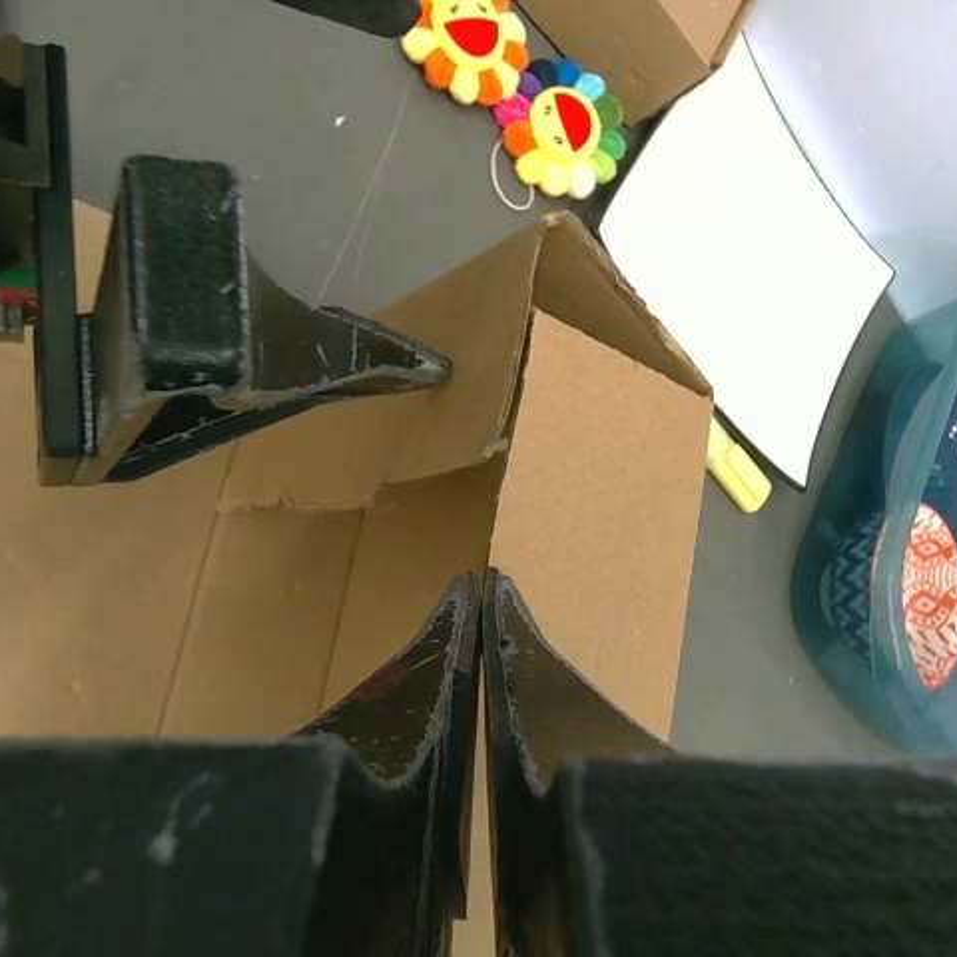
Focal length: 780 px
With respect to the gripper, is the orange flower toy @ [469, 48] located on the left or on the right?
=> Left, I think.
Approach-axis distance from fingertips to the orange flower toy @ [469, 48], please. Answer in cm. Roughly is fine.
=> Something like 31 cm.
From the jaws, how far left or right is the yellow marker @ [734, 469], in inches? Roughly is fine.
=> 6 in to the right.
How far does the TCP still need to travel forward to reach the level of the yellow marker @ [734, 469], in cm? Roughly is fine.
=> That'd be 22 cm.
